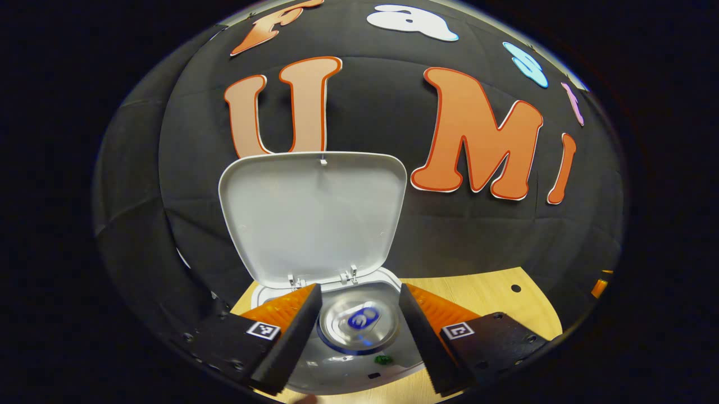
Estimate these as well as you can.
camera to the spot at pixel 306,265 longer than camera to the spot at pixel 428,103? No.
camera to the spot at pixel 226,105 longer than camera to the spot at pixel 280,281? Yes.
camera to the spot at pixel 240,285 longer than camera to the spot at pixel 302,173? Yes.
How far back from the lens is the spot at pixel 449,123? Tell me briefly. Somewhere near 285 mm.
